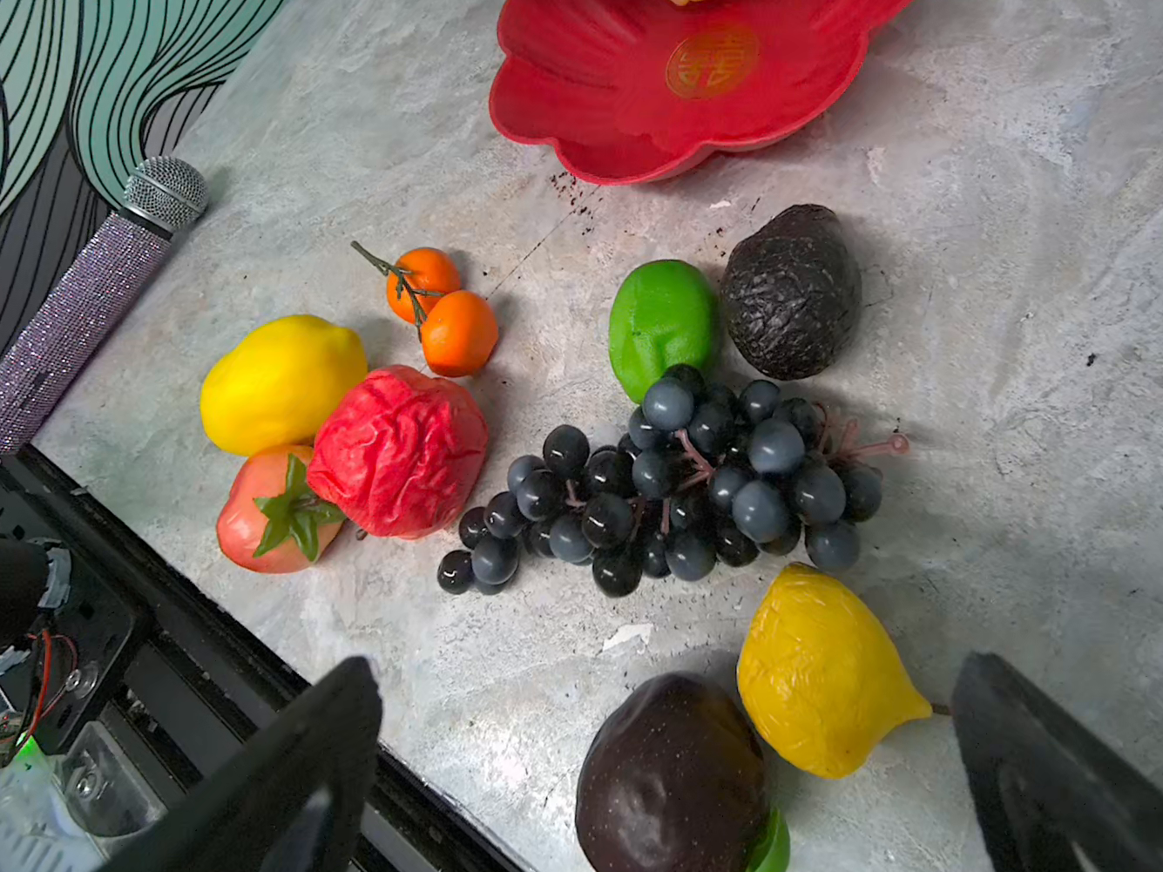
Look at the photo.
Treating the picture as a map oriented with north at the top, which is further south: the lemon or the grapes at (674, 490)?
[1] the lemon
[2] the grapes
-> [1] the lemon
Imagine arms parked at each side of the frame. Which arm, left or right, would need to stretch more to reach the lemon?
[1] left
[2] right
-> [1] left
